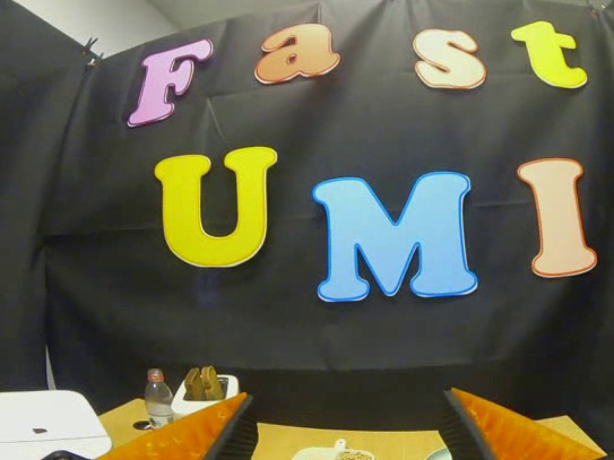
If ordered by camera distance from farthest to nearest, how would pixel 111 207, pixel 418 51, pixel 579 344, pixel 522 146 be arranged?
pixel 111 207, pixel 418 51, pixel 522 146, pixel 579 344

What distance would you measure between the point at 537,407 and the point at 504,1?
1315 millimetres

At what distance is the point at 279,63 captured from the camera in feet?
2.98

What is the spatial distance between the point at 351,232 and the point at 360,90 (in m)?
0.41

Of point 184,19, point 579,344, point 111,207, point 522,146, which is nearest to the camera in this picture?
point 579,344

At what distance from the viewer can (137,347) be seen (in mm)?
856

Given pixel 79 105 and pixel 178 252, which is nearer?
pixel 178 252

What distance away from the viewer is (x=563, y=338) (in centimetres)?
60.4

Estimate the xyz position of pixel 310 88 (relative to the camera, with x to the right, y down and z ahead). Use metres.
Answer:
(0.001, -0.411, 0.871)

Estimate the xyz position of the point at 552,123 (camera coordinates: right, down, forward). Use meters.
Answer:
(0.586, -0.306, 0.706)

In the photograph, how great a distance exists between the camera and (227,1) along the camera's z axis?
2010mm

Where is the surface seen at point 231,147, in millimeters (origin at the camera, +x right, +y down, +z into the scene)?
(-194, -236, 888)

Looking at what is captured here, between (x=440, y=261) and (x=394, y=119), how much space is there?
0.39 m

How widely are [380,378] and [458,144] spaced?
61.4 centimetres

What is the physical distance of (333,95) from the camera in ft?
2.80

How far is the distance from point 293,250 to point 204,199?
274 millimetres

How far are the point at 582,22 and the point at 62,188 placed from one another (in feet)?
5.90

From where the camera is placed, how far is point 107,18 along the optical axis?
1.67 metres

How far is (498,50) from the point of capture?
781 mm

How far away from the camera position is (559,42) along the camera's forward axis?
0.74 meters

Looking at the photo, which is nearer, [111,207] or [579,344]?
[579,344]

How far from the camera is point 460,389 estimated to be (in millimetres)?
648

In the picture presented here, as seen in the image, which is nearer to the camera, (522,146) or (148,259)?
(522,146)
